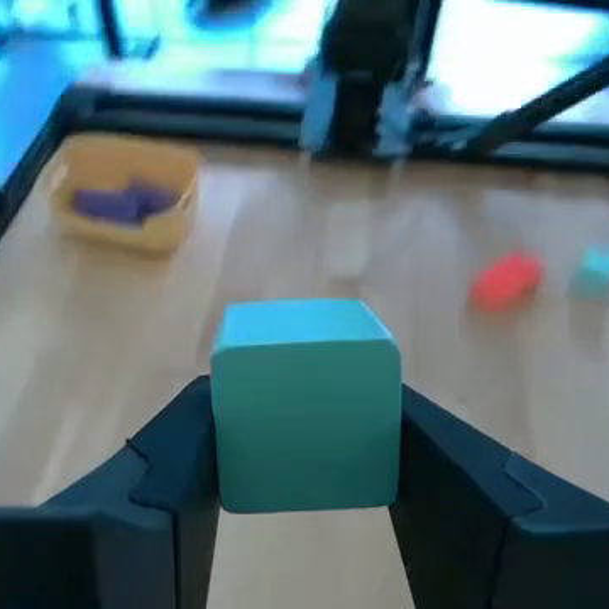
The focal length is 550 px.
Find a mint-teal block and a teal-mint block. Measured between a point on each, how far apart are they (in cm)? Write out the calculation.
Mint-teal block: pixel (598, 273), depth ≈ 51.2 cm
Teal-mint block: pixel (305, 352), depth ≈ 8.5 cm
Offset across the image ≈ 31.8 cm
Depth offset = 51.2 - 8.5 = 42.7 cm
Distance = √(offset across the image² + depth offset²) = √(31.8² + 42.7²) = 53.2 cm
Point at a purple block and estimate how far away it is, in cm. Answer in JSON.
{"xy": [105, 205], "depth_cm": 58.1}
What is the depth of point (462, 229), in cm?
58.2
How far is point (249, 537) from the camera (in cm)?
40.5
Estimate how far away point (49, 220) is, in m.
0.61
